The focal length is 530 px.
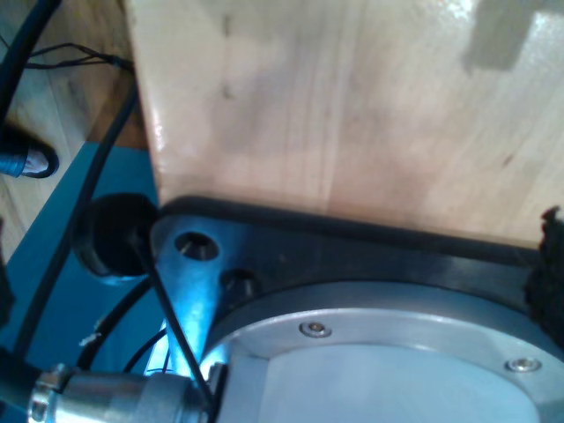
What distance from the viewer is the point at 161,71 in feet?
0.364

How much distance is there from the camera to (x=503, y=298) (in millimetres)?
135

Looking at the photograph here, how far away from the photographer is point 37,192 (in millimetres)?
1418

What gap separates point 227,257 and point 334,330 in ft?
0.112

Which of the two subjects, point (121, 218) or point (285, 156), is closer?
point (285, 156)

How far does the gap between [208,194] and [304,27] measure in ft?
0.170

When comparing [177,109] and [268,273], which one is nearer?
[177,109]

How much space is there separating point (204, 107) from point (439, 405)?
87 mm

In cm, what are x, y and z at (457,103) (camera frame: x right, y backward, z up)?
(3.5, -10.6, 2.2)

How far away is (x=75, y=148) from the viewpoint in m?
1.280

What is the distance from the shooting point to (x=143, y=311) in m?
0.924

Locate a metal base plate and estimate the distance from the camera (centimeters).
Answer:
[370, 353], 13.5 centimeters

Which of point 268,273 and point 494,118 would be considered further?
point 268,273

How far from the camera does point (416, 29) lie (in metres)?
0.096

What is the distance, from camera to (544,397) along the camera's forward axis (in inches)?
5.87

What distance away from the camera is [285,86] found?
0.357 ft

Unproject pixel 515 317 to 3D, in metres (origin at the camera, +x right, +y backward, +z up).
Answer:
(0.057, -0.131, -0.025)

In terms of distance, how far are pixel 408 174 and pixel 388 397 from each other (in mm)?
53
